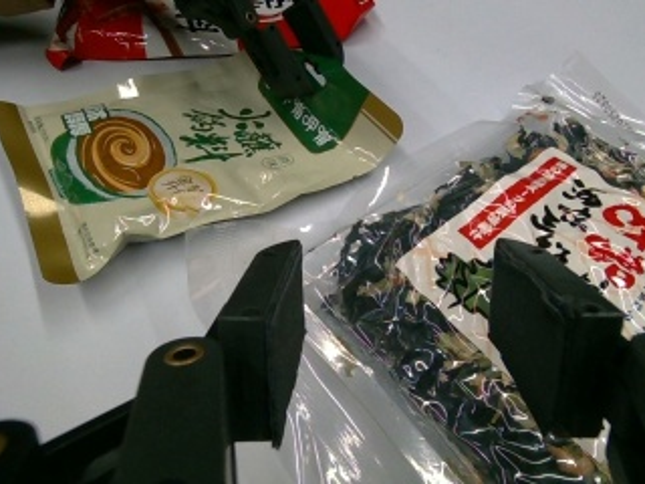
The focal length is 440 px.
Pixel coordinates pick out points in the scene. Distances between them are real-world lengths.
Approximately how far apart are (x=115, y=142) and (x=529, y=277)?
0.225 m

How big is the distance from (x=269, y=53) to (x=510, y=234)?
5.83 inches

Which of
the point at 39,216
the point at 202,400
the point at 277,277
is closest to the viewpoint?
the point at 202,400

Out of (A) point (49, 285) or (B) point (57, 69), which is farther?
(B) point (57, 69)

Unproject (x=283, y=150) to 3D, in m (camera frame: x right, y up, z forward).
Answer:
(-0.021, 0.050, 0.241)

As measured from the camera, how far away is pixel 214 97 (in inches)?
10.55

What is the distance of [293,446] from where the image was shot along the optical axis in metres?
0.153

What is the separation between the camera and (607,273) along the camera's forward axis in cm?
17.4

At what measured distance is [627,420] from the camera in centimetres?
6.1

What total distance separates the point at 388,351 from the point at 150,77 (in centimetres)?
22.2

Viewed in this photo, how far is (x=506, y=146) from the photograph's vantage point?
22.2 cm

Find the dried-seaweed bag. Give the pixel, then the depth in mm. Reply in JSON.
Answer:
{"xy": [448, 349], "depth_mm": 159}

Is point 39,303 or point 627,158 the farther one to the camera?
point 627,158

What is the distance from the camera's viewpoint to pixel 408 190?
20.6cm

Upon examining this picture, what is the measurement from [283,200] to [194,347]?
0.511ft

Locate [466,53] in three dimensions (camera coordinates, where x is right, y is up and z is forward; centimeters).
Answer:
(10.0, 13.1, 29.6)

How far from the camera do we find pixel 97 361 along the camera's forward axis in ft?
0.584

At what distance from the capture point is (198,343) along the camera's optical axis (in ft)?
0.231
